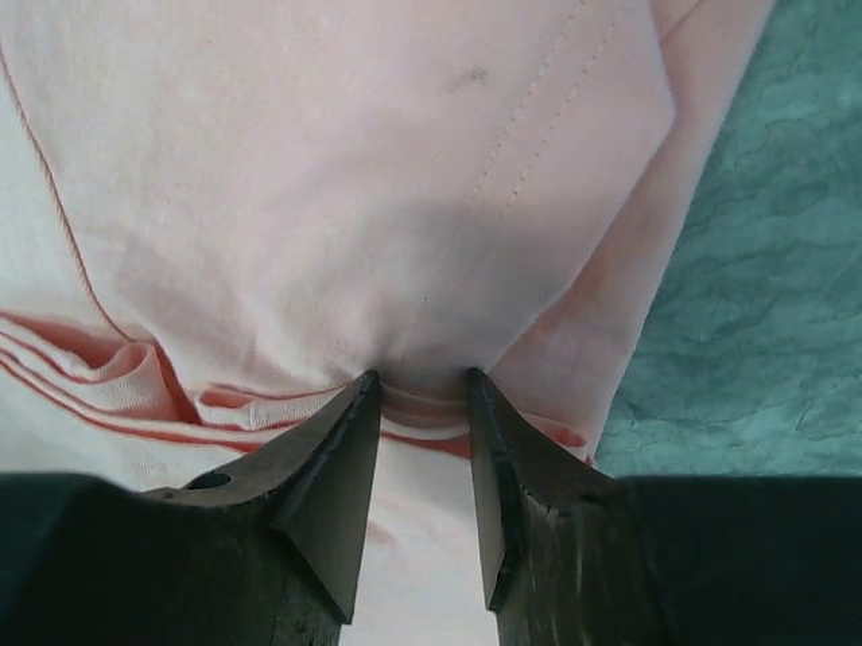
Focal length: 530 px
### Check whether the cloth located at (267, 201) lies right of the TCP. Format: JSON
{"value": false}

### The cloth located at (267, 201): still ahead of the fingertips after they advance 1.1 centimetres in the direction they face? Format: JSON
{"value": true}

